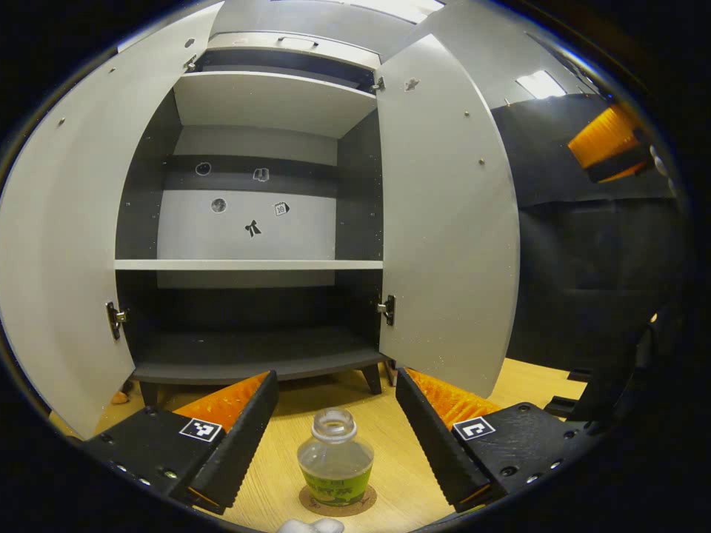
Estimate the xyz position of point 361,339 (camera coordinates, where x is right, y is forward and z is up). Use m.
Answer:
(0.015, 0.503, -0.181)

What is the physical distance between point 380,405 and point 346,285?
0.324m

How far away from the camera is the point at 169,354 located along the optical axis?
0.316m

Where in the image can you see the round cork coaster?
(340, 511)

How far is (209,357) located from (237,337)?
119mm

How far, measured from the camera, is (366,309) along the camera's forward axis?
484 millimetres

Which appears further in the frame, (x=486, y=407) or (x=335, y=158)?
(x=335, y=158)

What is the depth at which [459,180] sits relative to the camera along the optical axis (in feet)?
0.904

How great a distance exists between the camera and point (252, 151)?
52.1 cm

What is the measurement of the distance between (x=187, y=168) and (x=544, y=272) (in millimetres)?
1506

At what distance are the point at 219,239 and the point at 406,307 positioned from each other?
1.487ft

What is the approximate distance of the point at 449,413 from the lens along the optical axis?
8.6 centimetres

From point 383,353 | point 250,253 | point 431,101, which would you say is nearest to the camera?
point 431,101

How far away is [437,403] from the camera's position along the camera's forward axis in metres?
0.099

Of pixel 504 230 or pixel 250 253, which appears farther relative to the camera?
pixel 250 253

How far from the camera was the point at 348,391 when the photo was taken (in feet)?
1.574

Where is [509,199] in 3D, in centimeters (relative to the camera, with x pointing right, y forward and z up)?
(16.8, 21.2, 8.3)

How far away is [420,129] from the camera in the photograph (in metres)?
0.328
